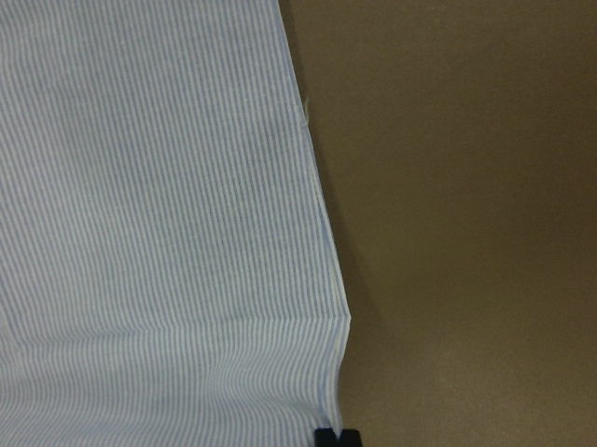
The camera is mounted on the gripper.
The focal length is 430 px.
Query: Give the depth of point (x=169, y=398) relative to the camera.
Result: Approximately 0.198 m.
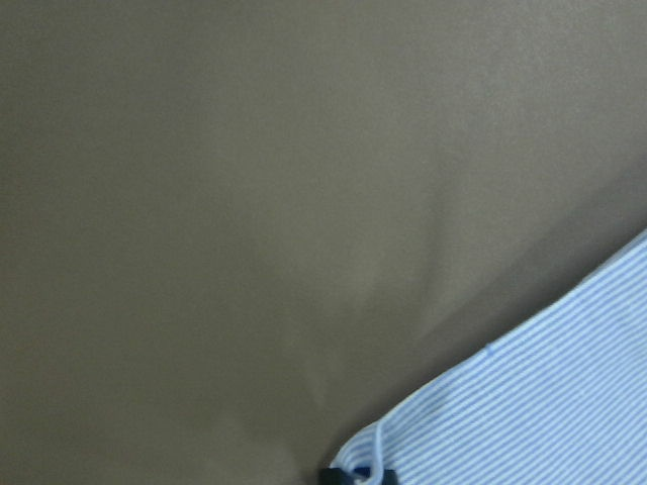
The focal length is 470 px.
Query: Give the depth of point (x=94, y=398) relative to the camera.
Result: Approximately 0.152 m.
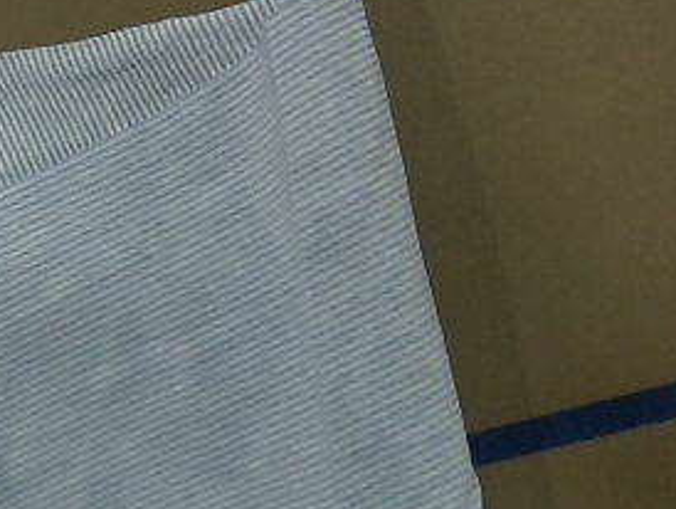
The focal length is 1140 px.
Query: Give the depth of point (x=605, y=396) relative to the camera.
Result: Approximately 0.331 m.
